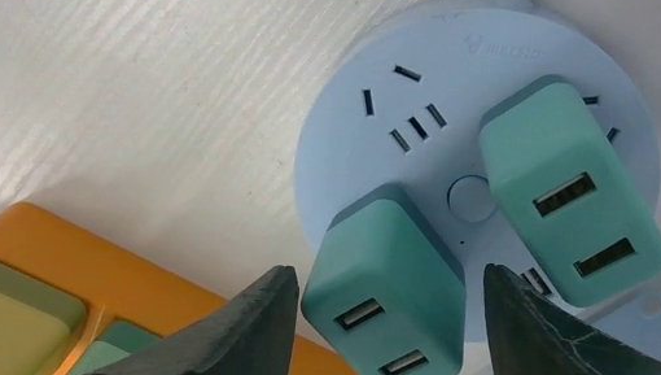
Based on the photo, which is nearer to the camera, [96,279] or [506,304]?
[506,304]

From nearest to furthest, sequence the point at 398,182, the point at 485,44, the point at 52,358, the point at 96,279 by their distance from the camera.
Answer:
the point at 485,44 → the point at 398,182 → the point at 52,358 → the point at 96,279

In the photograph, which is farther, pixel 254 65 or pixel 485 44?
pixel 254 65

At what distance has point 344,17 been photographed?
17.7 cm

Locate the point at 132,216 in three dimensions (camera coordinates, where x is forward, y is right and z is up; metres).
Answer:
(0.223, -0.075, -0.011)

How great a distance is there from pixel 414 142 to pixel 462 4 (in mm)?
39

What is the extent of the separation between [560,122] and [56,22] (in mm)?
166

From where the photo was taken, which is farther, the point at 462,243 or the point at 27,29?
the point at 27,29

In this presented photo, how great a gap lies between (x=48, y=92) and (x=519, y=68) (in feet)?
0.527

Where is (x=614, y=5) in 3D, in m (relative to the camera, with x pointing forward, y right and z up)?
(0.160, 0.085, 0.054)

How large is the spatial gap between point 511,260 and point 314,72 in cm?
8.7

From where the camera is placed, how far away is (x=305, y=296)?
13.5 centimetres

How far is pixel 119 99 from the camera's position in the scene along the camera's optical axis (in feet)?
0.670

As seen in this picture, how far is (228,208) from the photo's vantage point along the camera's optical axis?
0.214 m

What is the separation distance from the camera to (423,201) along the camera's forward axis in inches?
6.56

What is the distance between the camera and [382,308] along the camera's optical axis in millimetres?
130

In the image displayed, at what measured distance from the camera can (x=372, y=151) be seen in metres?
0.163

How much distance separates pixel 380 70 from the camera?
153mm

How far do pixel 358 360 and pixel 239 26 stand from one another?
111mm

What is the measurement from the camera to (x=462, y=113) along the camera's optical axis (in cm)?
15.4

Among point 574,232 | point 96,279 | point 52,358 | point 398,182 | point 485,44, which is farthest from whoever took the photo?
point 96,279

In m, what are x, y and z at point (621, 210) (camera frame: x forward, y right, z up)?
(0.109, 0.060, -0.005)

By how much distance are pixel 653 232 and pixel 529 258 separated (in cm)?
5.8
